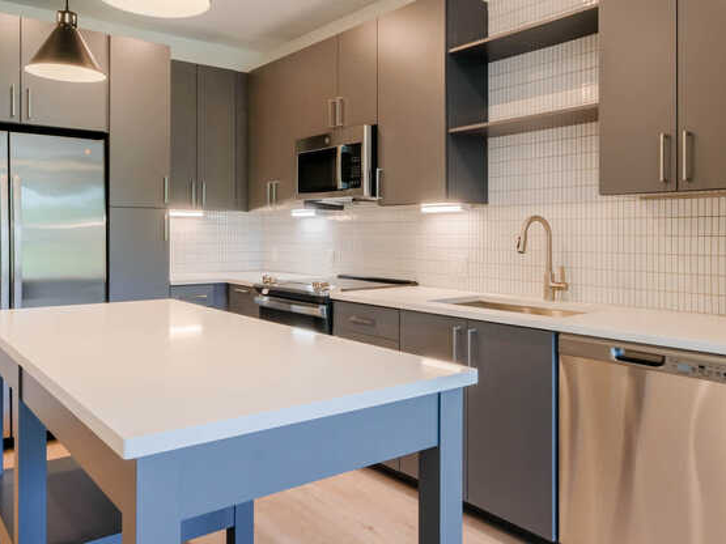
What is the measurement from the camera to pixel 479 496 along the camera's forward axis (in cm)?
249

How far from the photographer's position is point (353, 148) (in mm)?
3391

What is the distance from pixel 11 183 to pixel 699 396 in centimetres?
335

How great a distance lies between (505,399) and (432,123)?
1.42 m

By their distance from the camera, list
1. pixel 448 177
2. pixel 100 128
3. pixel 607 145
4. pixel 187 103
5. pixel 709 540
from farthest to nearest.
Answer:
pixel 187 103 > pixel 100 128 > pixel 448 177 > pixel 607 145 > pixel 709 540

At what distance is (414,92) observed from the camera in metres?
3.09

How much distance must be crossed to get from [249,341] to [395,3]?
2863 mm

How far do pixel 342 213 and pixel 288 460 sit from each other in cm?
316

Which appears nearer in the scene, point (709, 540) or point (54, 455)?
point (709, 540)

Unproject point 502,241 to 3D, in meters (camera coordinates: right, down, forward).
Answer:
(0.72, -0.16, 3.09)

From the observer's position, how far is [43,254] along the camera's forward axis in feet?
10.9

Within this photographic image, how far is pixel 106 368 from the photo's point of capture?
127cm

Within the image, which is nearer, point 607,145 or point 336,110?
point 607,145

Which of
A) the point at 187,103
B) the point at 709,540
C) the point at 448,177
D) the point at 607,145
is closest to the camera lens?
the point at 709,540

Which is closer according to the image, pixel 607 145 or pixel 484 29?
pixel 607 145

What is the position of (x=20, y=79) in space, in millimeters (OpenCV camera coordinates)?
(-1914, -1078, 3254)

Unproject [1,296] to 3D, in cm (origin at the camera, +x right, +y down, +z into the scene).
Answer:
(-197, 13, 318)

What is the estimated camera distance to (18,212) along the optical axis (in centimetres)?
321

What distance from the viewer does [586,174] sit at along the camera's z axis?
2713 mm

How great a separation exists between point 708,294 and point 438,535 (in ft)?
5.53

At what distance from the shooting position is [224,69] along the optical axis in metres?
4.30

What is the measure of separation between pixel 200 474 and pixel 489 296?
2.30 m

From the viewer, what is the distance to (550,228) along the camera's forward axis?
2815mm
